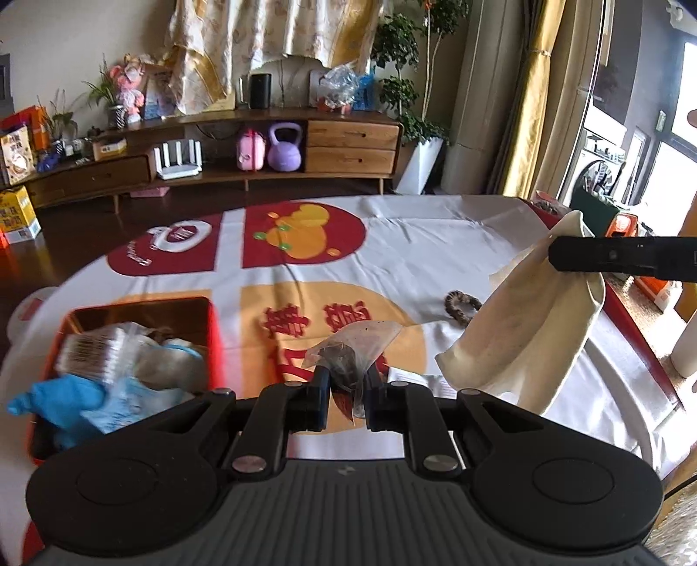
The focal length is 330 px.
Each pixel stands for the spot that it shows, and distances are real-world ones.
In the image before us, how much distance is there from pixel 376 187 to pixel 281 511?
6.452 feet

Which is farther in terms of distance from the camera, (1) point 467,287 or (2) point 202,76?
(2) point 202,76

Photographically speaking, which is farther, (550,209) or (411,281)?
(550,209)

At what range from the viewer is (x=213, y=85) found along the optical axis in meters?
1.40

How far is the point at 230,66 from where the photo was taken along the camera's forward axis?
4.406 feet

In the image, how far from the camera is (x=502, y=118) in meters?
1.56

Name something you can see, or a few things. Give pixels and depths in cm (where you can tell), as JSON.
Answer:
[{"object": "red box", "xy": [214, 331], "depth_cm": 28.6}, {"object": "clear bag", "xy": [349, 348]}]

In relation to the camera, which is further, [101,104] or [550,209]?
[101,104]

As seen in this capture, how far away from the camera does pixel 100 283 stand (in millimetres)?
394

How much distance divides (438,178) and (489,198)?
1.45 m

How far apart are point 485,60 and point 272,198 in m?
1.48

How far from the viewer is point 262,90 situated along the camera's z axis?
5.016 feet

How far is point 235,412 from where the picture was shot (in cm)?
8.6

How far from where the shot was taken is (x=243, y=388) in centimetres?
30.7

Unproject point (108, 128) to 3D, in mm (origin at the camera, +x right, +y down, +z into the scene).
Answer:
(-1362, -933, 1328)

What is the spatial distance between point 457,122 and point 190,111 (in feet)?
5.13

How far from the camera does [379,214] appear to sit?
63.0 cm

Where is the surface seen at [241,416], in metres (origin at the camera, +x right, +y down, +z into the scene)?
(-0.030, 0.036, 0.086)
